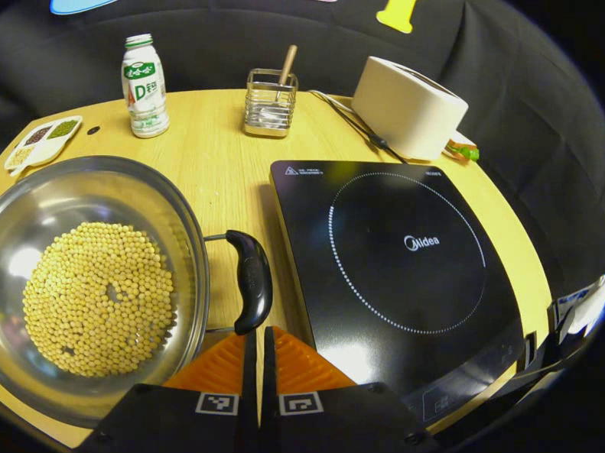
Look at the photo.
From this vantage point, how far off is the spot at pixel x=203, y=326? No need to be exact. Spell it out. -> thirteen centimetres
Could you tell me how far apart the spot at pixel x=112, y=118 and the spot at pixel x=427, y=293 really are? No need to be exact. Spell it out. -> sixty centimetres
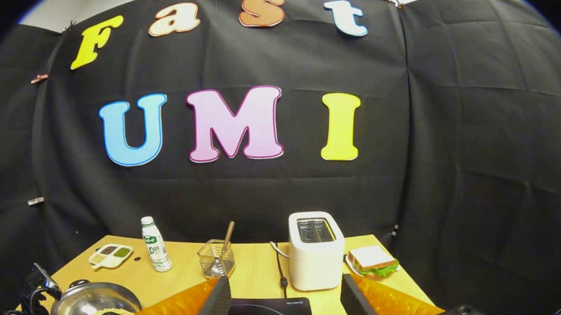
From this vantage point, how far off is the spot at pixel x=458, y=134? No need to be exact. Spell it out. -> seventy centimetres
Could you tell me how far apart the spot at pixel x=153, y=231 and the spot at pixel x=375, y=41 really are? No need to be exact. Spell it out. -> one hundred twenty-seven centimetres
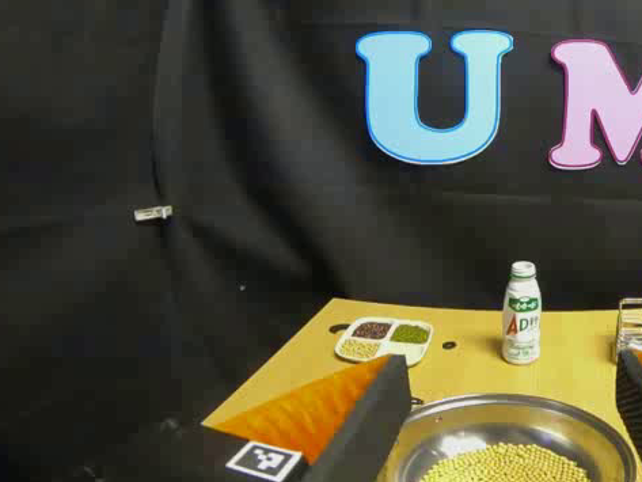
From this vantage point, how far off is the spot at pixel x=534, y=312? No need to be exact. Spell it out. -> sixty-two centimetres
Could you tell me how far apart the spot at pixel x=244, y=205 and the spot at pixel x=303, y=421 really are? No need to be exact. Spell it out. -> ninety-four centimetres
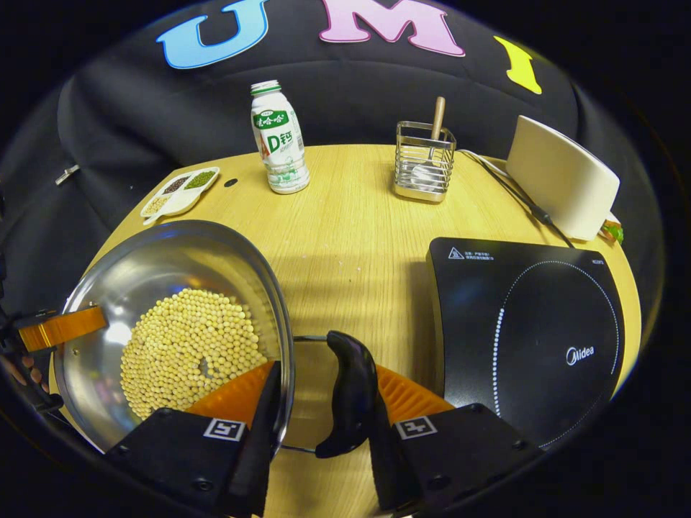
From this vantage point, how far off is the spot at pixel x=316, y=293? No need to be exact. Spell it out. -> twenty-one centimetres
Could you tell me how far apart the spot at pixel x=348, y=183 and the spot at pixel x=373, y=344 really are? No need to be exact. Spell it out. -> twenty-seven centimetres
